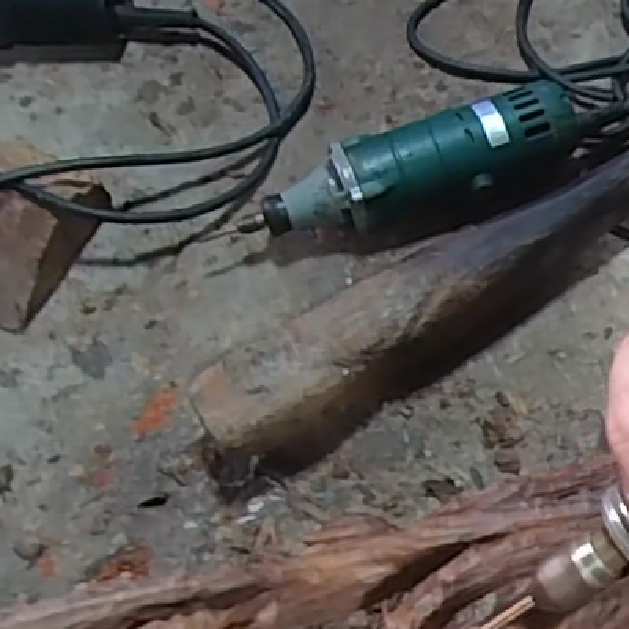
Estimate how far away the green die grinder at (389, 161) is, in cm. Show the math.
Endpoints: (240, 228), (578, 120)
Physical size ≈ 21.6 cm
Size in the image = sqrt((578 - 240)^2 + (228 - 120)^2) = 355 px
Focal length ≈ 890 px
Distance = focal length * physical size / size in the image = 890 * 21.6 / 355 = 54.2 cm
